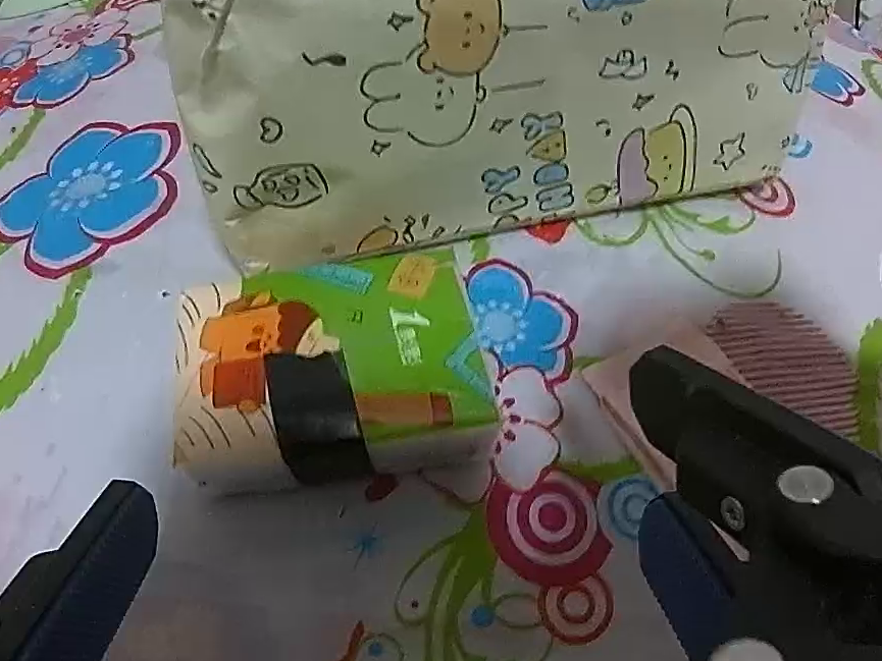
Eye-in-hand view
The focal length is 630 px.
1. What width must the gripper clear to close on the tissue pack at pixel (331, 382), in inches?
About 2.7 inches.
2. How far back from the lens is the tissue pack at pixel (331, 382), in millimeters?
It's 132 millimeters away.
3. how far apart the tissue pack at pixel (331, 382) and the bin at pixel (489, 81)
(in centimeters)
7.8 centimeters
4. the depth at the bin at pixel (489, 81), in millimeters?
The bin at pixel (489, 81) sits about 140 millimeters away.
